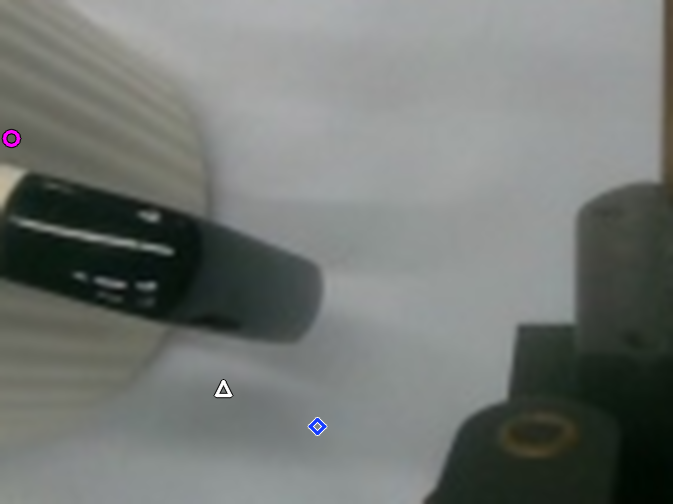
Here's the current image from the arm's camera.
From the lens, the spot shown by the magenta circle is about 0.155 m away.
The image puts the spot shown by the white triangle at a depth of 0.213 m.
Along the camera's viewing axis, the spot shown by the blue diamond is 0.205 m out.
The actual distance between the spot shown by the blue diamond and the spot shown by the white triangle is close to 0.021 m.
